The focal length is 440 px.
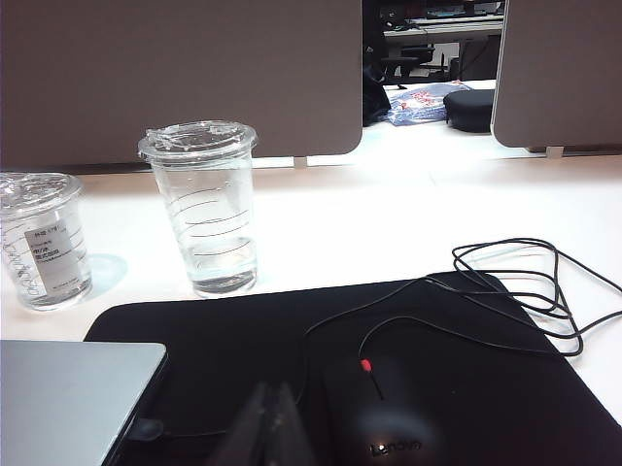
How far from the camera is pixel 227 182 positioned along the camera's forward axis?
0.36 m

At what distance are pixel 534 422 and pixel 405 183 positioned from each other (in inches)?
16.22

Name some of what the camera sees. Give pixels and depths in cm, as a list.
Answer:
- black mat (466, 389): 29.1 cm
- black mouse (384, 416): 24.4 cm

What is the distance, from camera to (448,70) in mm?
3235

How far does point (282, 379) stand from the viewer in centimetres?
30.8

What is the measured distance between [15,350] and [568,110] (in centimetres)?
71.8

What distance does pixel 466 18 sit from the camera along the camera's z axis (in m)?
2.96

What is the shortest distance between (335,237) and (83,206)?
37.6 centimetres

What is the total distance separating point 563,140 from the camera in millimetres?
668

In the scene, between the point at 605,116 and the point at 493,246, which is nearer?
the point at 493,246

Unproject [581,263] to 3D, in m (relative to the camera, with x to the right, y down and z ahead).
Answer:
(0.252, 0.030, 0.423)

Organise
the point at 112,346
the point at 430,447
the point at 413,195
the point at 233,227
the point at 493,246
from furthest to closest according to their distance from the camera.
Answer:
the point at 413,195 → the point at 493,246 → the point at 233,227 → the point at 112,346 → the point at 430,447

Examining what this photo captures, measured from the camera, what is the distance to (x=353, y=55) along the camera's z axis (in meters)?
0.63

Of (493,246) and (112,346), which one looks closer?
(112,346)

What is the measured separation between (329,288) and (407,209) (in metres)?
0.20

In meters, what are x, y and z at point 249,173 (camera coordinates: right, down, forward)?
(-0.058, -0.050, 0.378)

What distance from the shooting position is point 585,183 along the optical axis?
603 millimetres

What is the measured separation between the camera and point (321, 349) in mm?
332
